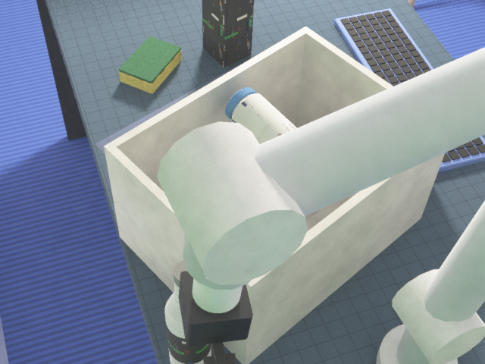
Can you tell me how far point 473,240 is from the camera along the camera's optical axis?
813 millimetres

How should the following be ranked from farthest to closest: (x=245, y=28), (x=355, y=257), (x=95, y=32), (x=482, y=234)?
(x=95, y=32), (x=245, y=28), (x=355, y=257), (x=482, y=234)

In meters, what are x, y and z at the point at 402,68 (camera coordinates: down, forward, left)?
(-0.222, 1.438, -0.313)

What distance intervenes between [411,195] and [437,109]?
57.6 cm

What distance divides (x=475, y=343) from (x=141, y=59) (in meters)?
0.812

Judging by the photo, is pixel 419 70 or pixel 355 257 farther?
pixel 419 70

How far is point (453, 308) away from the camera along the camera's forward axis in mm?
875

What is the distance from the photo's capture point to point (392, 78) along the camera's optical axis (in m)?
1.418

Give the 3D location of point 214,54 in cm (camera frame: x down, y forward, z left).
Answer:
(-25.2, 145.3, 5.5)

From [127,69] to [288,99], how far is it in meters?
0.327

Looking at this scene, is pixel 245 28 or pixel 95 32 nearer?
pixel 245 28

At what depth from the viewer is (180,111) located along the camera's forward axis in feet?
3.510

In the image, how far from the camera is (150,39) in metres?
1.446

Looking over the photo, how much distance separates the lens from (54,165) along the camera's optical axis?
2181 millimetres

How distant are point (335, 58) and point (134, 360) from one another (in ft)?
3.247

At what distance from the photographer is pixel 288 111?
4.262 feet

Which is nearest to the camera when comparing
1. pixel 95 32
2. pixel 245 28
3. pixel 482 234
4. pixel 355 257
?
pixel 482 234

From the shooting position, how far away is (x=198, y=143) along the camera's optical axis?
21.09 inches

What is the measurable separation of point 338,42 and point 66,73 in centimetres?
87.8

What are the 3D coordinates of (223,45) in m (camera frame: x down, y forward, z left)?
(-0.261, 1.406, 0.037)

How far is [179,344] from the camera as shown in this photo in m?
0.966

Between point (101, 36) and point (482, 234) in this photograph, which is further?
point (101, 36)

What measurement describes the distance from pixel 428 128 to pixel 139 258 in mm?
703
